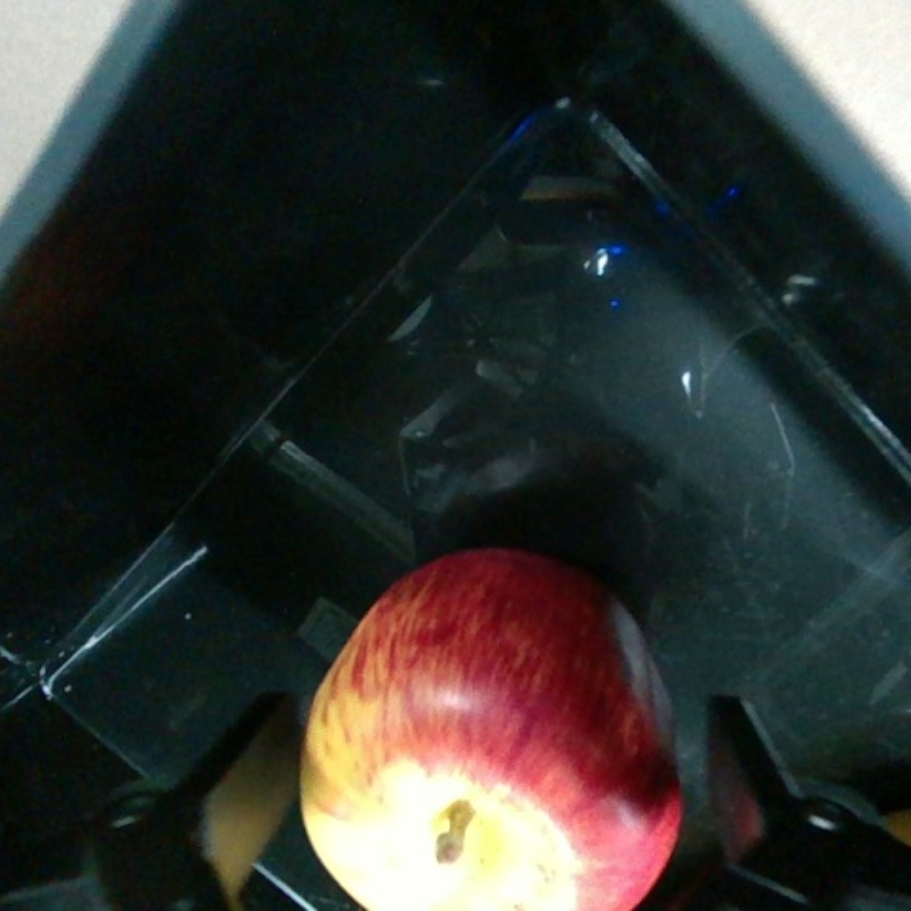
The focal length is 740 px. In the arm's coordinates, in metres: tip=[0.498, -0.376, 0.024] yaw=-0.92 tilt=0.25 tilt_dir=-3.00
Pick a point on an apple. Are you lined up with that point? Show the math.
Apple: at (488, 750)
Going straight down, the gripper lands at: (520, 670)
Gap right in the picture ≈ 0.006 m (measured parallel to the ground, though from here the point appears left of the landing spot)
Gap up in the picture ≈ 0.029 m (measured parallel to the ground, though from here the point appears below the landing spot)
Picture right, in the arm's axes = (cos(yaw), sin(yaw)) = (cos(-0.92), sin(-0.92)) = (0.606, -0.796)
Picture up, in the arm's axes = (-sin(yaw), cos(yaw)) = (0.796, 0.606)
Move = gap right × picture right + gap up × picture up = 0.006 × (0.606, -0.796) + 0.029 × (0.796, 0.606) = (0.027, 0.013) m
New position = tip + move = (0.498, -0.376) + (0.027, 0.013) = (0.525, -0.363) m
Distance to move = √(0.027² + 0.013²) = 0.030 m
Lined up (within 0.02 m)? 0.030 ≥ 0.02, so no
